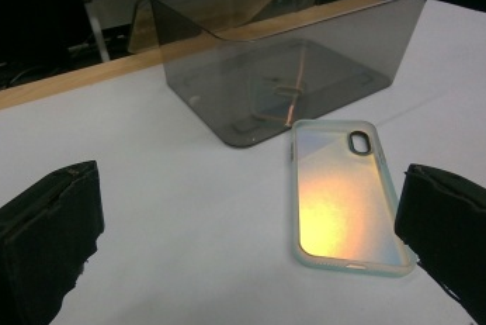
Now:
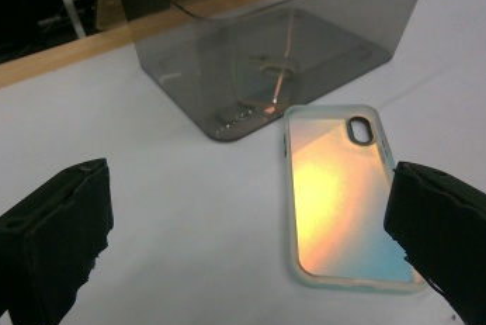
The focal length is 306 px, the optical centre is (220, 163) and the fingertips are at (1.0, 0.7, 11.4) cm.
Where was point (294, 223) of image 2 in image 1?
[297, 215]
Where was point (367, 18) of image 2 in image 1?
[367, 49]
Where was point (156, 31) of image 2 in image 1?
[185, 54]
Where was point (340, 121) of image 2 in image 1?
[342, 134]
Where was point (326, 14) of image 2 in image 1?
[332, 45]
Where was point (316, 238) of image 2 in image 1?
[317, 227]
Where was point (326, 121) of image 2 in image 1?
[329, 134]
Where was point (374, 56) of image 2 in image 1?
[375, 82]
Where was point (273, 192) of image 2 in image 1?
[280, 190]
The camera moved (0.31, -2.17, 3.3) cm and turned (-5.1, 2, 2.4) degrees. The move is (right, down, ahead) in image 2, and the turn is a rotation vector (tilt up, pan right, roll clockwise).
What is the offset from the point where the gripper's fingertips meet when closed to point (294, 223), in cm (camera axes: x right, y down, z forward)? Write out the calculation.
In image 1: (297, 215)
Lens distortion: small
Without the rotation = (297, 215) rotated by (5.1, -2, -2.4) degrees = (286, 184)
Shift in y = 184 - 223 = -39 px
Pixels from centre = 184 - 163 = 21 px
Depth = (focal length * move down - pixels from centre * move ahead) / shift = (306 * (-2.17) - 21 * 3.3) / (-39) = (-664.02 - 69.3) / (-39) = -733.32 / (-39) = 18.8 cm
Right of the camera = (x - centre x) * depth / focal length = (294 - 220) * 18.8 / 306 = 4.5 cm
Down from the camera = (y - centre y) * depth / focal length = (223 - 163) * 18.8 / 306 = 3.7 cm
From the fingertips = (right, down, depth) - fingertips = (4.5, 3.7, 18.8) - (1.0, 0.7, 11.4) = (3.5, 3.0, 7.4) cm
Between the fingers? no
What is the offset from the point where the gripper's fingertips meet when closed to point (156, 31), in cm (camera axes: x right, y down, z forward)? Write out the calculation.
In image 1: (185, 54)
Lens distortion: small
Without the rotation = (185, 54) rotated by (5.1, -2, -2.4) degrees = (167, 23)
Shift in x = 167 - 156 = 11 px
Pixels from centre = 167 - 220 = -53 px
Depth = (focal length * move right - pixels from centre * move ahead) / shift = (306 * 0.31 - (-53) * 3.3) / 11 = (94.86 - (-174.9)) / 11 = 269.76 / 11 = 24.5 cm
Right of the camera = (x - centre x) * depth / focal length = (156 - 220) * 24.5 / 306 = -5.1 cm
Down from the camera = (y - centre y) * depth / focal length = (31 - 163) * 24.5 / 306 = -10.6 cm
From the fingertips = (right, down, depth) - fingertips = (-5.1, -10.6, 24.5) - (1.0, 0.7, 11.4) = (-6.1, -11.3, 13.1) cm
Between the fingers? no
